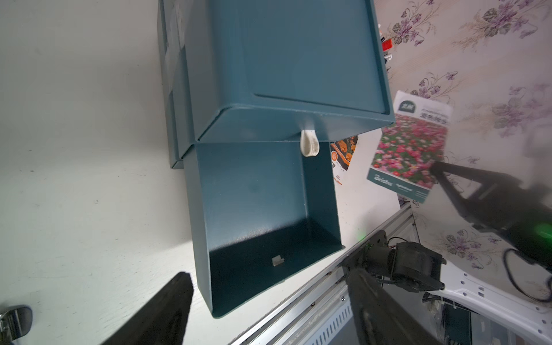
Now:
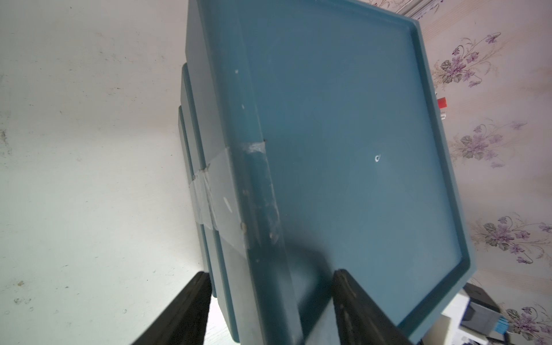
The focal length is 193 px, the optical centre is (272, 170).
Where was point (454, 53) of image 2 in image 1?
[402, 15]
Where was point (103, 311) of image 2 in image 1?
[71, 199]
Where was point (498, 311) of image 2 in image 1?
moved
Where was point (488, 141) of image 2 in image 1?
[430, 93]
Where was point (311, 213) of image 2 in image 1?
out of view
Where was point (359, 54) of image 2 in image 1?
out of view
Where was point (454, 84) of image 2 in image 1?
[403, 44]
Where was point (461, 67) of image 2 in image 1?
[408, 28]
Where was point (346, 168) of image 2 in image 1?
out of view
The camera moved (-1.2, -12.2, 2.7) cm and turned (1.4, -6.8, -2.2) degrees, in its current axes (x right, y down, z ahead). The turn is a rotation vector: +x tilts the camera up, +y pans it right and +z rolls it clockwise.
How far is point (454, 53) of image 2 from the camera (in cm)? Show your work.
Same point in image 1: (402, 15)
Lens distortion: small, but non-square pixels can throw off triangulation
Depth by eye ≈ 56.4 cm
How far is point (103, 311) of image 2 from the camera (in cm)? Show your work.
Same point in image 1: (71, 199)
Lens distortion: small, but non-square pixels can throw off triangulation
Depth by eye ≈ 22.1 cm
